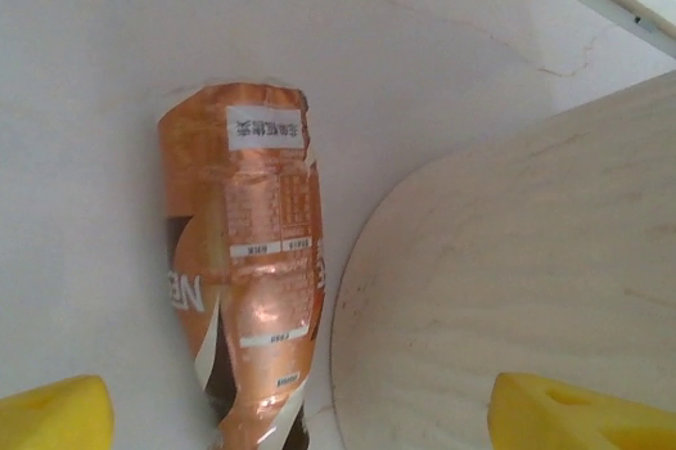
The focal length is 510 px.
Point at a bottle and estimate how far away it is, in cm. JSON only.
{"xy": [246, 277], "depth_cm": 16.0}
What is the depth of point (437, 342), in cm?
17.1
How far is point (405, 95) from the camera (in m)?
0.273
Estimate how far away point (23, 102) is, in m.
0.185
